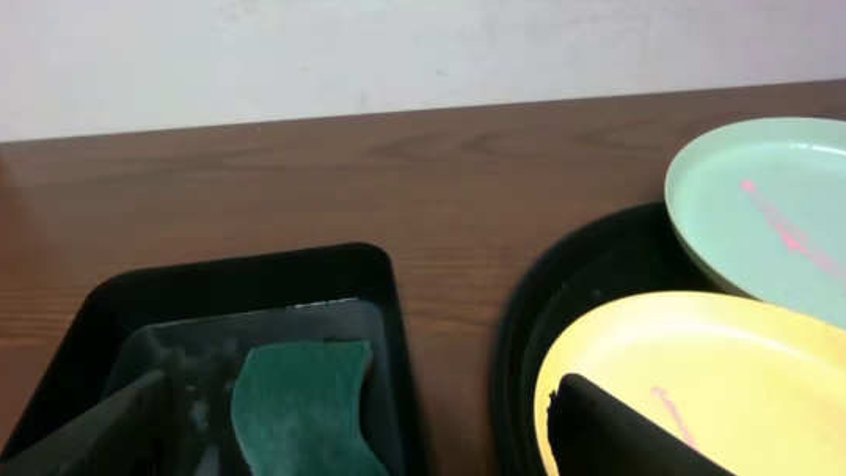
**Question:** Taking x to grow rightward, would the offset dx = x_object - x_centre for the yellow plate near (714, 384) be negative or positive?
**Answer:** positive

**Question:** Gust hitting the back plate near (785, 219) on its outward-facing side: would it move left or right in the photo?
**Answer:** left

